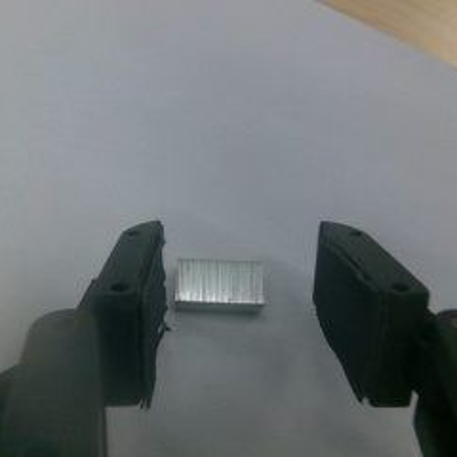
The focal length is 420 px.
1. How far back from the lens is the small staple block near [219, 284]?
Depth: 11.2 cm.
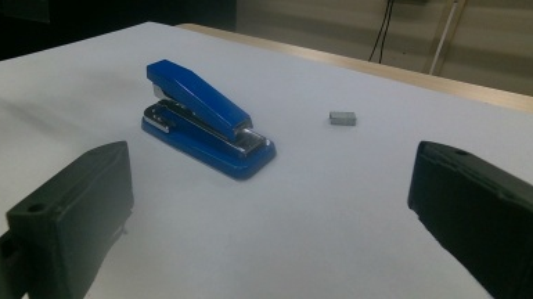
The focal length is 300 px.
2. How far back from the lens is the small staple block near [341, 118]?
Depth: 29.1 cm.
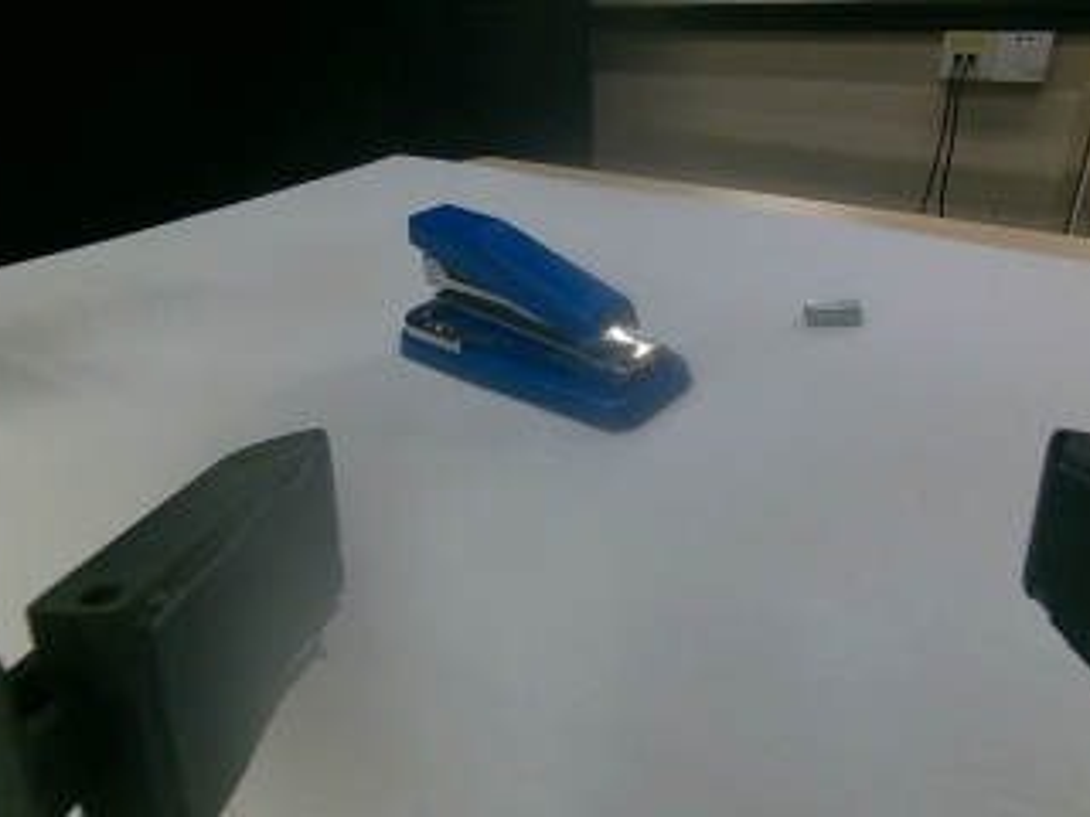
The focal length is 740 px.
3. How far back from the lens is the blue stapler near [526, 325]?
Depth: 30.1 cm.
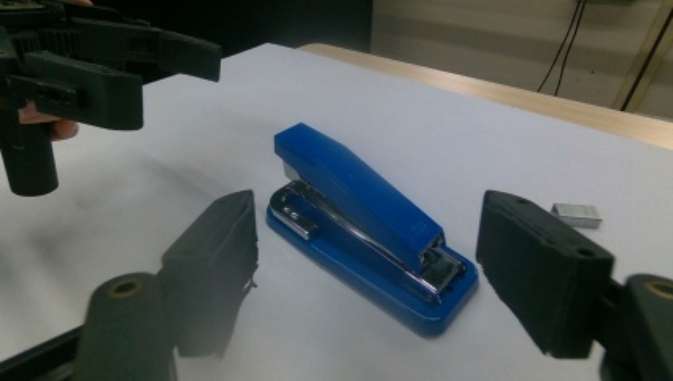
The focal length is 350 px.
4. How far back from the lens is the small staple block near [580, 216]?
Depth: 20.8 cm.
